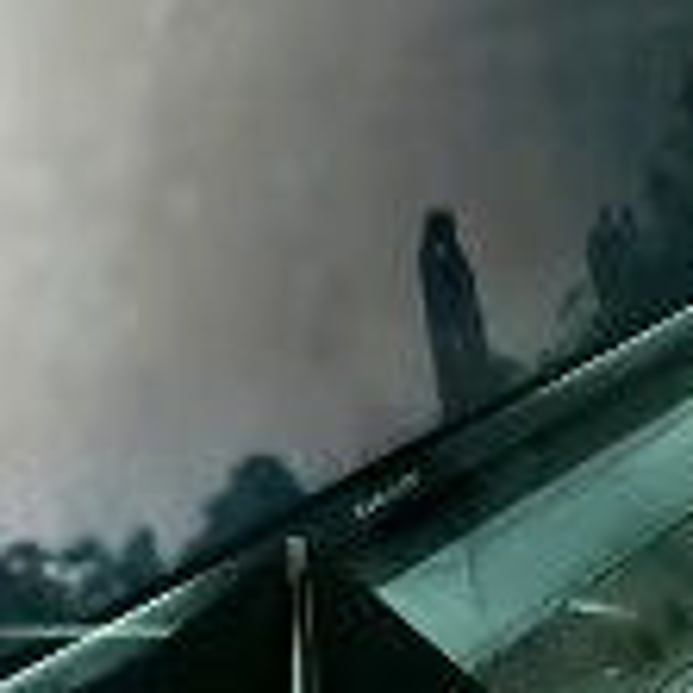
Depth of the spot at pixel x=621, y=3 from the viewer?
21 inches
Depth of the spot at pixel x=515, y=383 from the viewer?
19 inches
Depth of the spot at pixel x=689, y=71 from the viewer?
22 inches
Depth of the spot at pixel x=408, y=15 from the viewer?
18 inches
Depth of the spot at pixel x=215, y=471 from the viewer?
16 inches
Depth of the spot at pixel x=165, y=552 from the viewer?
16 inches
Could you check if the spot at pixel x=21, y=552 is closer to the camera than 8.5 inches? Answer yes or no.
no
